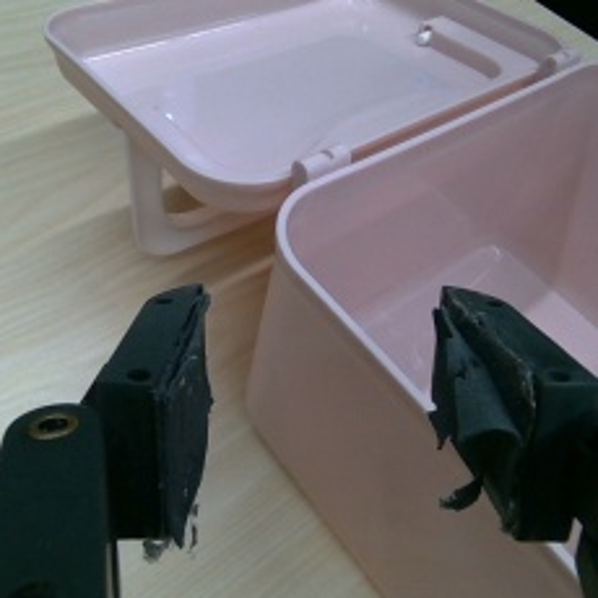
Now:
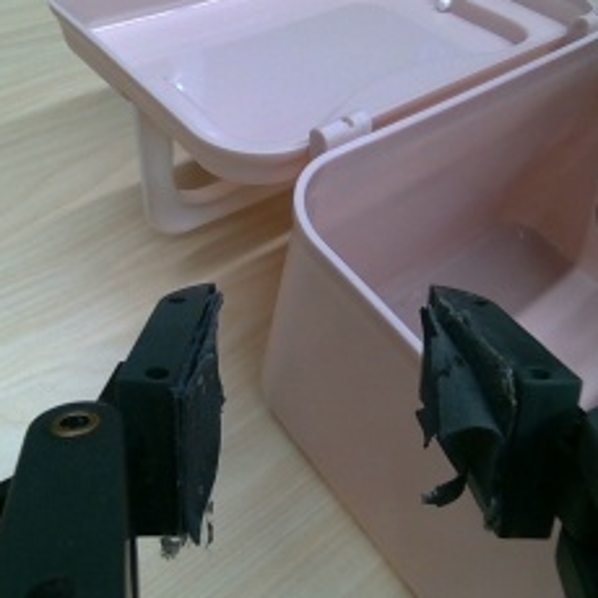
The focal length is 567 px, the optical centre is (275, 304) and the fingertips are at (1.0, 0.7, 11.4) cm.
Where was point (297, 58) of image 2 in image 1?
[281, 89]
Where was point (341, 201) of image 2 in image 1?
[321, 229]
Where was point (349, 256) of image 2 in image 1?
[328, 282]
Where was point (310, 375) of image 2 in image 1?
[292, 394]
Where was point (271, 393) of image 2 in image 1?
[255, 411]
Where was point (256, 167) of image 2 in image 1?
[239, 196]
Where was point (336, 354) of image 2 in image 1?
[317, 375]
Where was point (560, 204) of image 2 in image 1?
[534, 231]
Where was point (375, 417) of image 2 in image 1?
[356, 435]
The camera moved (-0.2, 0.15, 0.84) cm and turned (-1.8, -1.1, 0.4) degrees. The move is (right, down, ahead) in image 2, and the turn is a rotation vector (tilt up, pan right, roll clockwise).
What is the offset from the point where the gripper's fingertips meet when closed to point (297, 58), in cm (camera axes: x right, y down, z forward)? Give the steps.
In image 1: (281, 89)
Lens distortion: small, but the shift is too small to rely on once the turn is undone
Estimated depth ≈ 26.1 cm
Right of the camera = (x - centre x) * depth / focal length = (297 - 275) * 26.1 / 567 = 1.0 cm
Down from the camera = (y - centre y) * depth / focal length = (58 - 304) * 26.1 / 567 = -11.3 cm
From the fingertips = (right, down, depth) - fingertips = (1.0, -11.3, 26.1) - (1.0, 0.7, 11.4) = (0.0, -12.0, 14.7) cm
Would closing now pinch that exact spot? no
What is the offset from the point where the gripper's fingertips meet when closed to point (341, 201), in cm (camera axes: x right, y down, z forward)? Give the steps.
In image 1: (321, 229)
Lens distortion: small
Corrected for the turn = (321, 229) rotated by (1.8, 1.1, -0.4) degrees = (332, 210)
Disparity in x = 332 - 341 = -9 px, too small to triangulate
Estimated depth ≈ 19.8 cm
Right of the camera = (x - centre x) * depth / focal length = (341 - 275) * 19.8 / 567 = 2.3 cm
Down from the camera = (y - centre y) * depth / focal length = (201 - 304) * 19.8 / 567 = -3.6 cm
From the fingertips = (right, down, depth) - fingertips = (2.3, -3.6, 19.8) - (1.0, 0.7, 11.4) = (1.3, -4.3, 8.4) cm
Would closing now pinch that exact spot? no
